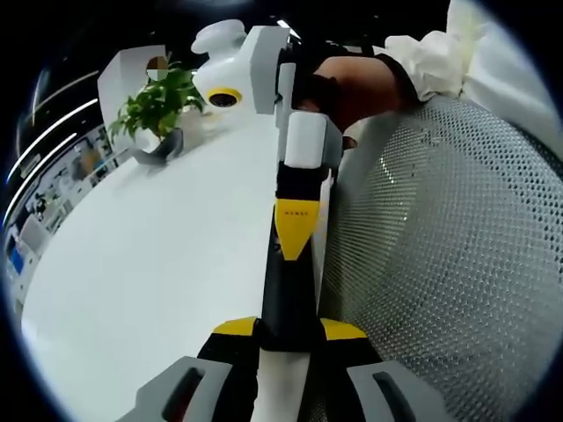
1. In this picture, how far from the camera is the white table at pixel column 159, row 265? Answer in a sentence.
The estimated depth of the white table at pixel column 159, row 265 from the camera is 6.7 in.
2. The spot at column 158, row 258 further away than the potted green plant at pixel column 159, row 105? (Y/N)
N
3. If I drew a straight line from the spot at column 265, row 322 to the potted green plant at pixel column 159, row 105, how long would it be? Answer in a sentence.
Going straight from the spot at column 265, row 322 to the potted green plant at pixel column 159, row 105 covers 24.4 in.
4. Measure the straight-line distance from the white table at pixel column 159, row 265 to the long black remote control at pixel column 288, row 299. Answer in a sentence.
Measured in 3D, the distance from the white table at pixel column 159, row 265 to the long black remote control at pixel column 288, row 299 is 6.2 in.
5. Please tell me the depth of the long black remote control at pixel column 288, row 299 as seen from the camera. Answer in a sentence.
From the lens, the long black remote control at pixel column 288, row 299 is about 4.5 in away.
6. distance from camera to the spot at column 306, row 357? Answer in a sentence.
The distance between the camera and the spot at column 306, row 357 comes out to 4.0 in.
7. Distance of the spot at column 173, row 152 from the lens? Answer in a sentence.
The camera is separated from the spot at column 173, row 152 by 17.6 in.
